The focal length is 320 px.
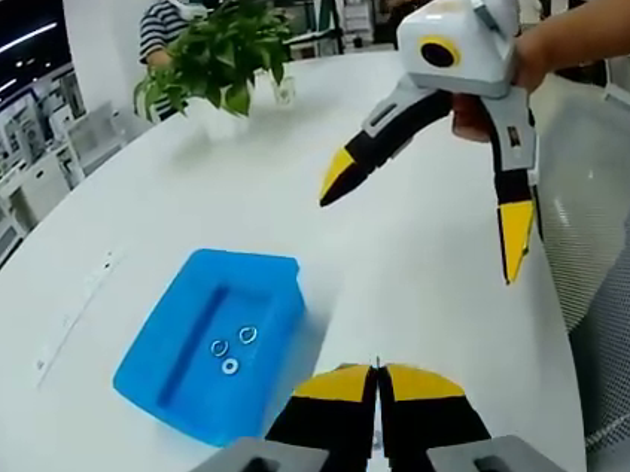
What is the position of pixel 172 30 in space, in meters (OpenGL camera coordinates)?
(-0.704, 0.899, -1.102)

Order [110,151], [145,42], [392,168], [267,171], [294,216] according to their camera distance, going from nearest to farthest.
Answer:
1. [294,216]
2. [392,168]
3. [267,171]
4. [145,42]
5. [110,151]

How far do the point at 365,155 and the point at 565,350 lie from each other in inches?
9.12

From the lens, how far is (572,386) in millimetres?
160

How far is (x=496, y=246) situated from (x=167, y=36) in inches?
59.14

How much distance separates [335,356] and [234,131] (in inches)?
26.59

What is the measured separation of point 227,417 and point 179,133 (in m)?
0.942

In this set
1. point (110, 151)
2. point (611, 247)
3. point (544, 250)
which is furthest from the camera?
point (110, 151)

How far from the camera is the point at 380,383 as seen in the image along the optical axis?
0.332ft

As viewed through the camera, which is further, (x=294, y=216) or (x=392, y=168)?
(x=392, y=168)

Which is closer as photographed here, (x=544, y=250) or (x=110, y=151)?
(x=544, y=250)

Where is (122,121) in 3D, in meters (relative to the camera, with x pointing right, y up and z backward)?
(-1.958, 1.068, -2.543)

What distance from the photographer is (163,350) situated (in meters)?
0.256

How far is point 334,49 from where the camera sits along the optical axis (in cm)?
186.5

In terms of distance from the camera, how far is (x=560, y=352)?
186mm

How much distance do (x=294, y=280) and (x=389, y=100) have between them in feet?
0.536

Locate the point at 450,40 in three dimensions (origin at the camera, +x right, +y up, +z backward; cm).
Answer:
(7.5, 11.6, -14.7)

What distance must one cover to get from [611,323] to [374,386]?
0.238m

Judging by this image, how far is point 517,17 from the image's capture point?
0.418 feet

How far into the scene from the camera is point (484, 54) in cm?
14.4

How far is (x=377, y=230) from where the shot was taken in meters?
0.359

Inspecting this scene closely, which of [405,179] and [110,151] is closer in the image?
[405,179]

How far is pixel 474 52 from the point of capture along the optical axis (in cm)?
14.6
